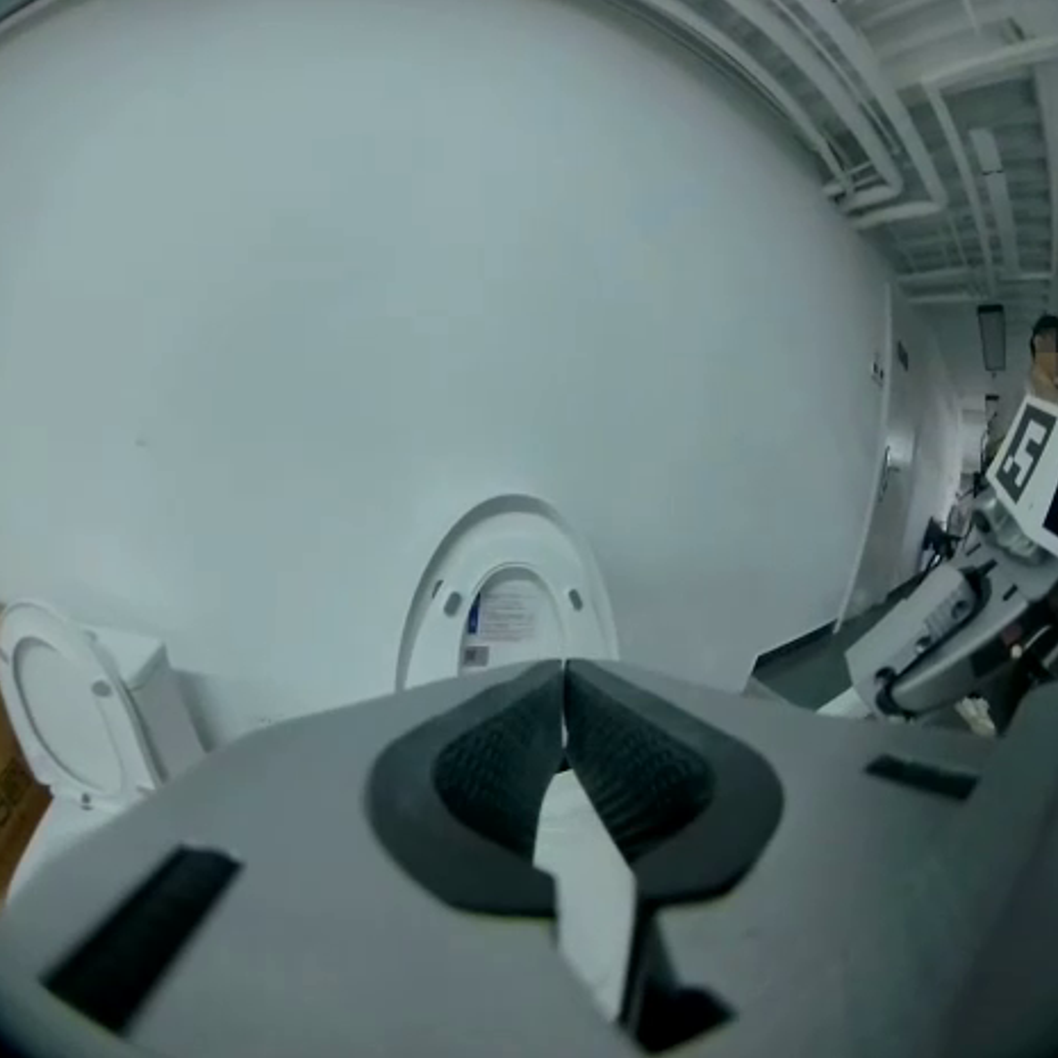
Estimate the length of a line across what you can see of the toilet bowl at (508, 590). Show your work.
Actual size ≈ 32.9 cm
Opposite edges: (414, 598), (599, 572)
Size in the image = √((599 - 414)² + (598 - 572)²) = 187 px
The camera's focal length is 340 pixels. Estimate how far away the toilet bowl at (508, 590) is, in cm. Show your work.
Distance from the camera = focal length · actual size / size in the image = 340 · 32.9 / 187 = 59.8 cm
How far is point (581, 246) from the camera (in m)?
0.640
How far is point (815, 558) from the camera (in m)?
1.255
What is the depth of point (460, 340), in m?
0.582
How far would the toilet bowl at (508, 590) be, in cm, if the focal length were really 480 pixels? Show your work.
Distance from the camera = focal length · actual size / size in the image = 480 · 32.9 / 187 = 84.4 cm
